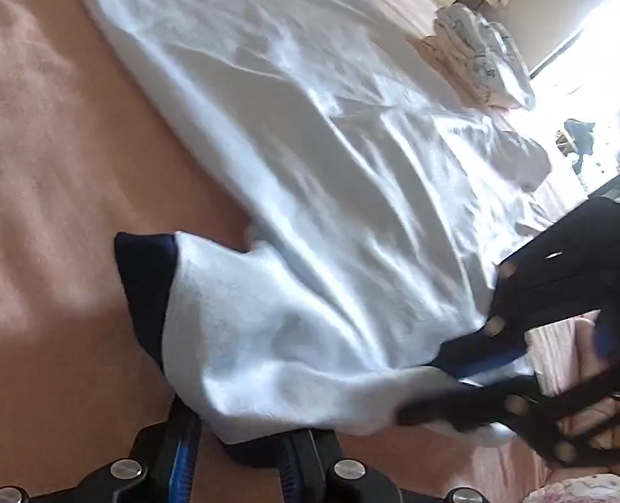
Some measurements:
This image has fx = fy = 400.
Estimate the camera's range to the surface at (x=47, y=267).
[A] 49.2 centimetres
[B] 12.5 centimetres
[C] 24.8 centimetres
[B]
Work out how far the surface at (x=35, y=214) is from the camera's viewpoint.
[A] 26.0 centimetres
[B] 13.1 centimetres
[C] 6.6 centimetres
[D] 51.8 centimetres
[B]
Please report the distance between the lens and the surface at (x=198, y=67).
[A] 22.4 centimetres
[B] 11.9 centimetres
[A]
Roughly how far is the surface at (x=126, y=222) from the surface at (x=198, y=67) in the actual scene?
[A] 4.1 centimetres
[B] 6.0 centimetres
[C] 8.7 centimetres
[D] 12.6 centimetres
[D]
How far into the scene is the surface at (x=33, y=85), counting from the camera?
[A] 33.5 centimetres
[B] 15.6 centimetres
[B]
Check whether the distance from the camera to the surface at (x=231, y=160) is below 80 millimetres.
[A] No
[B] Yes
[A]
